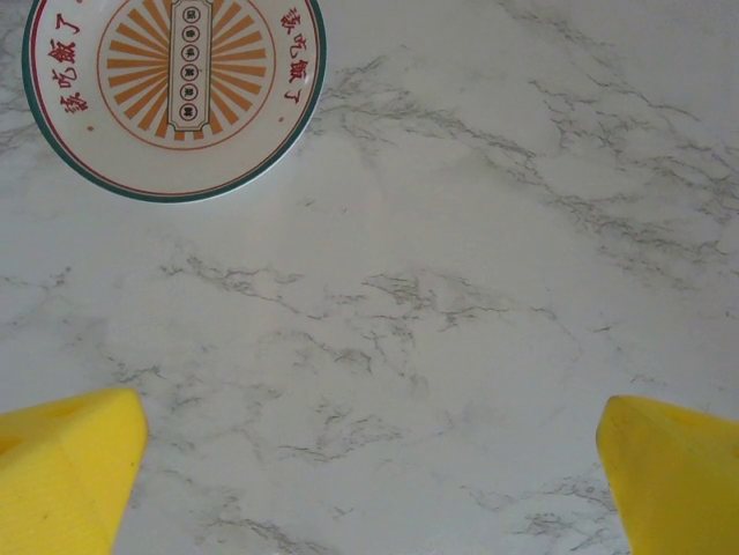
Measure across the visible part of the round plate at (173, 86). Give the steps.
Real size ≈ 18.9 cm
Opposite edges: (29, 101), (316, 101)
Size in the image = 316 − 29 = 287 px
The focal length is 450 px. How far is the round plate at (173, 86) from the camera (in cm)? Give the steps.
Distance = focal length × real size / size in the image = 450 × 18.9 / 287 = 29.6 cm
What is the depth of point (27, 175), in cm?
31.4
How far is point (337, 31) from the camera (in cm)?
32.2
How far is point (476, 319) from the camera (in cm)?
30.7
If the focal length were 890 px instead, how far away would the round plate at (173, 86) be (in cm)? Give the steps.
Distance = focal length × real size / size in the image = 890 × 18.9 / 287 = 58.6 cm
